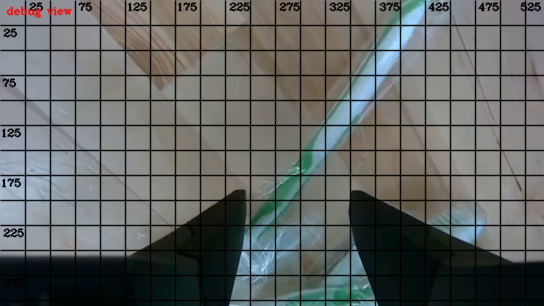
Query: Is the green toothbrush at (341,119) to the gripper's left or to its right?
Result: right
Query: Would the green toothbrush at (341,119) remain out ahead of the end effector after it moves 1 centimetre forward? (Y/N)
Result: Y
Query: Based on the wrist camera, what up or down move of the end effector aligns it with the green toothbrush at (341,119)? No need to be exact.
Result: 3 centimetres up
